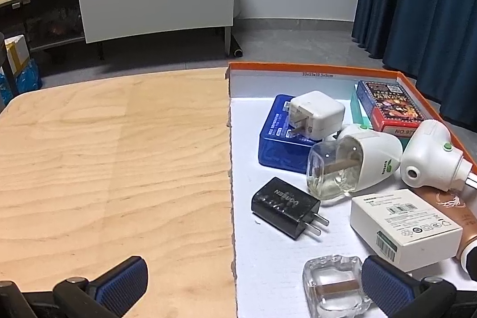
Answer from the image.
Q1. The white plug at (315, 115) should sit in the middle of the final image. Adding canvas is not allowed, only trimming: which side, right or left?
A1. Left

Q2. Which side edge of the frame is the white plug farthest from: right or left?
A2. Left

